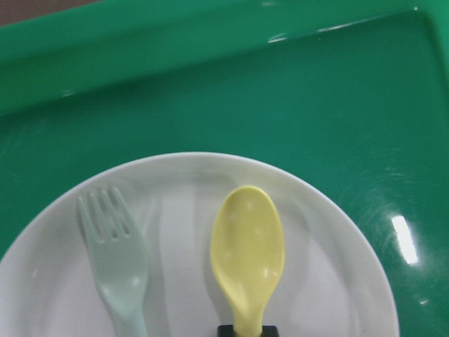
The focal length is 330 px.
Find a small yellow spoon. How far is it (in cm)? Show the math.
Position in the image: (247, 242)
Edges: (211, 261), (283, 261)
Size in the image = 283 - 211 = 72 px
Real size ≈ 3.2 cm
Distance from the camera = focal length · real size / size in the image = 330 · 3.2 / 72 = 14.7 cm
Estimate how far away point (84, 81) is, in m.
0.150
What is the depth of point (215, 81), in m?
0.159
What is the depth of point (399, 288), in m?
0.170
